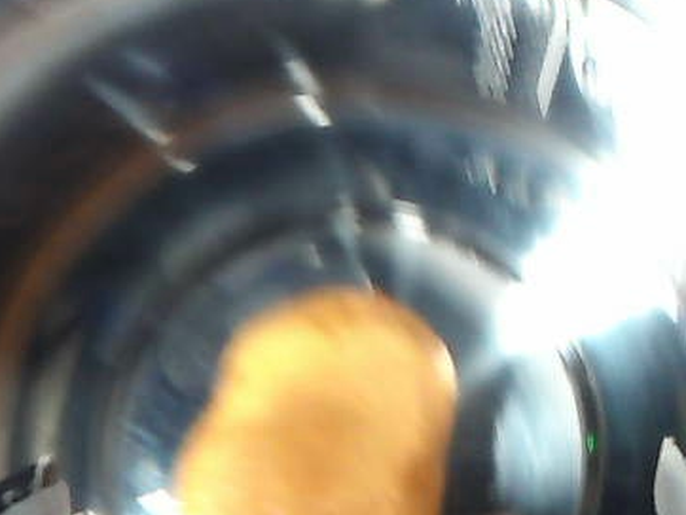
How far apart sideways are the gripper tips and the orange-brown potato near column 313, row 457, and in what direction?
Left 10 mm.
What advance is still needed to bring the fingertips level with the orange-brown potato near column 313, row 457?
(A) 201 mm
(B) 45 mm
(C) 21 mm
(D) 95 mm
(C) 21 mm
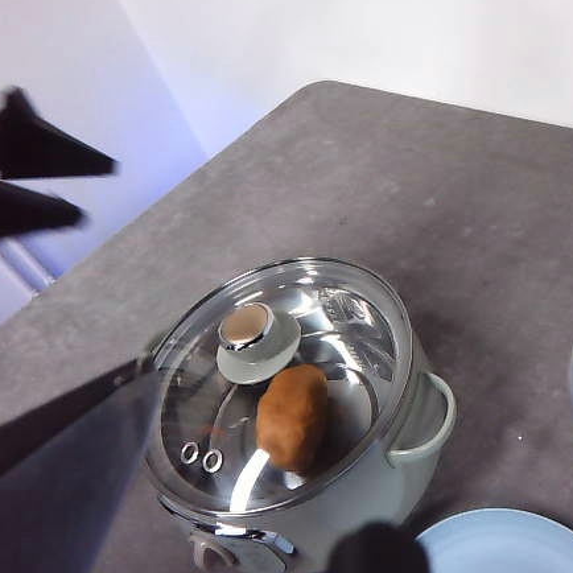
How far apart sideways are the gripper tips and the plate near column 486, row 540, and in what direction?
(A) left 92 mm
(B) right 92 mm
(B) right 92 mm
What advance is still needed to bring the fingertips level with the plate near column 486, row 540?
(A) 477 mm
(B) 241 mm
(B) 241 mm
